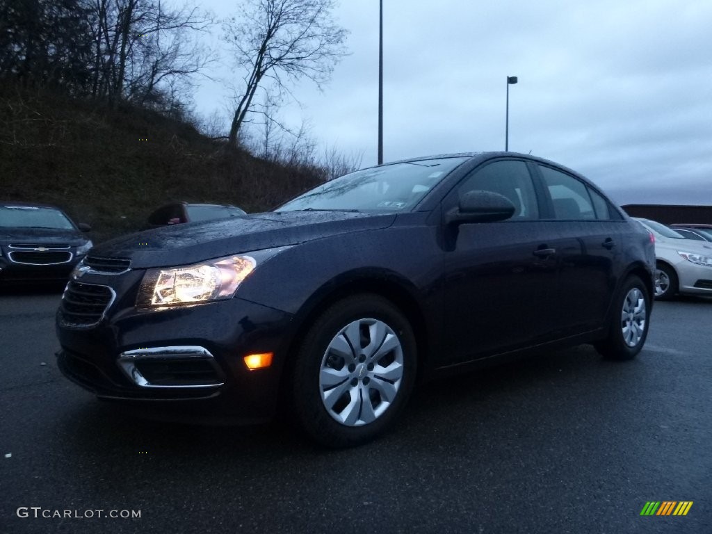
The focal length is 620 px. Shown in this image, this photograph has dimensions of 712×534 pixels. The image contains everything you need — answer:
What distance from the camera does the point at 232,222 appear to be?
134 inches

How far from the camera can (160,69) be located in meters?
24.2

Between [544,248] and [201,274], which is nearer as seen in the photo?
[201,274]

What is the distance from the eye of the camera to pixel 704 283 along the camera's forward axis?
9.62m

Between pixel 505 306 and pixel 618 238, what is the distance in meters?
1.66

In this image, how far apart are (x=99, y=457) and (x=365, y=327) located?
134 centimetres

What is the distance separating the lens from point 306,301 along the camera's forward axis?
2.73m

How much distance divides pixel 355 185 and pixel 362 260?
4.46ft

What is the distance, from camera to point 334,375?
2.85 metres

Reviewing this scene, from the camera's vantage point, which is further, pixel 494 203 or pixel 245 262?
pixel 494 203

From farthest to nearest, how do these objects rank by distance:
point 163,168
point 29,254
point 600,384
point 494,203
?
point 163,168, point 29,254, point 600,384, point 494,203

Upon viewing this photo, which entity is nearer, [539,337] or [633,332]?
[539,337]

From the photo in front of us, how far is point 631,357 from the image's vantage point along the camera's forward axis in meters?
4.98

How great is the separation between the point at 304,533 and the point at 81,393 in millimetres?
2179

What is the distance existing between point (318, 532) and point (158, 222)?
12.0 meters

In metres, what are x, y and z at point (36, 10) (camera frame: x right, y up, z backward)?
(-10.44, 8.37, -20.34)

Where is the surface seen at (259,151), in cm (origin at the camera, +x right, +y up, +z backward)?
(-406, 482, -2609)

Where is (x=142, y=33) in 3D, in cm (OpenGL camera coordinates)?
(-789, 866, -2306)

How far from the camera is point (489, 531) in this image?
226 cm

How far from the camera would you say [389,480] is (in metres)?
2.65

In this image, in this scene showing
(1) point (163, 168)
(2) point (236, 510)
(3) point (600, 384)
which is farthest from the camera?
(1) point (163, 168)

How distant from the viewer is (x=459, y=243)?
11.2 ft

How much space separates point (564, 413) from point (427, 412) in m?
0.80
